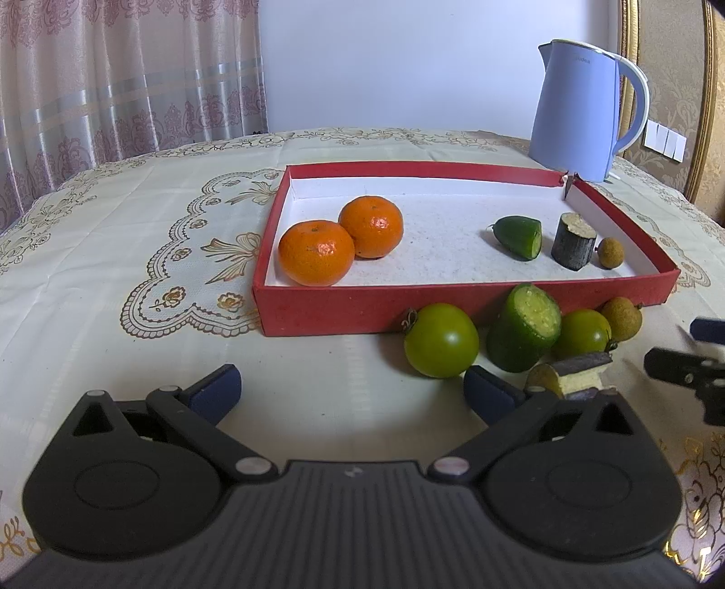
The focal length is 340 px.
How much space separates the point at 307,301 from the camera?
15.9cm

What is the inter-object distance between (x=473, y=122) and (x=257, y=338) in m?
1.120

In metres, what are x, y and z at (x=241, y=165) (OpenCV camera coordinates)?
(-0.148, -0.163, 0.413)

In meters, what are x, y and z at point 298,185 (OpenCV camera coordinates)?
(-0.051, -0.096, 0.307)

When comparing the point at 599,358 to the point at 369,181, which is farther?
the point at 369,181

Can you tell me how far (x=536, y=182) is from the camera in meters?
0.321

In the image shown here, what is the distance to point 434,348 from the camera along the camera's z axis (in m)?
0.142

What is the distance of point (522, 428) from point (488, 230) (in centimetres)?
22.7

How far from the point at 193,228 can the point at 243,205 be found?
5.6 cm

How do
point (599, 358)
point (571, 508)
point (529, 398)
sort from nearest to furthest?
1. point (571, 508)
2. point (529, 398)
3. point (599, 358)

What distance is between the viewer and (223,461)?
0.061 meters

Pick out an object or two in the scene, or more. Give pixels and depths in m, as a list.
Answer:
- small brown fruit (610, 253): 0.218 m
- red tray (453, 293): 0.160 m
- blue kettle (579, 108): 0.382 m
- cream embroidered cloth (135, 236): 0.270 m

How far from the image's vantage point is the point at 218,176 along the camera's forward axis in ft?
1.270

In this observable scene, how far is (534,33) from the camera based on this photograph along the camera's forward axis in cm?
72.8

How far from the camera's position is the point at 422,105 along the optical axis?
101.4 cm

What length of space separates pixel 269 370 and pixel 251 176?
0.289 m

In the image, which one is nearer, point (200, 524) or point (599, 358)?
point (200, 524)

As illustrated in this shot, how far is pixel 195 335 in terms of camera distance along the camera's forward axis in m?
0.176
